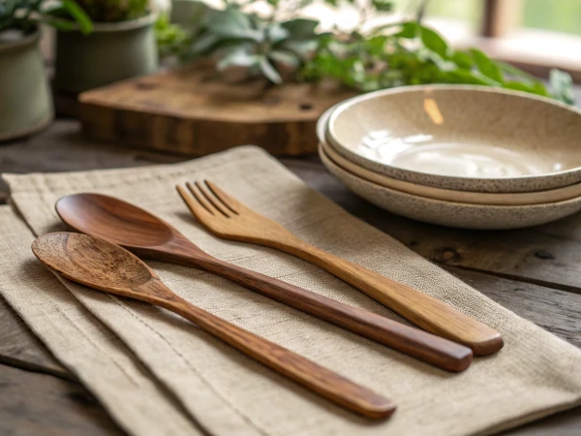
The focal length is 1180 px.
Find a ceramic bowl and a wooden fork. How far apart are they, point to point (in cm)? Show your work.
Ceramic bowl: at (464, 210), depth ≈ 63.2 cm
Wooden fork: at (362, 279), depth ≈ 59.1 cm
Offset across the image ≈ 6.8 cm
Depth offset = 63.2 - 59.1 = 4.1 cm
Straight-line distance = √(offset across the image² + depth offset²) = √(6.8² + 4.1²) = 7.9 cm
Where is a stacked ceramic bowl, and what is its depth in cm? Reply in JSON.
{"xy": [468, 155], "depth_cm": 72.3}
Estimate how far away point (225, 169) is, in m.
0.742
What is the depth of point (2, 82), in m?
0.792
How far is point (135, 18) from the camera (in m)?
0.886
